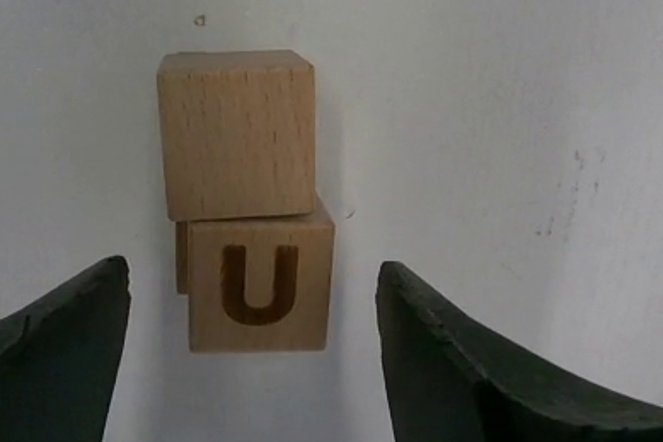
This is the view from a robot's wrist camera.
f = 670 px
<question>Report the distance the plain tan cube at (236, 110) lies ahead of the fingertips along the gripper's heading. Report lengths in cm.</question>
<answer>1.1 cm</answer>
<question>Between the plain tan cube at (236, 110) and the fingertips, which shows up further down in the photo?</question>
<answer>the fingertips</answer>
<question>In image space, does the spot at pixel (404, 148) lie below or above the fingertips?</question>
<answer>above</answer>
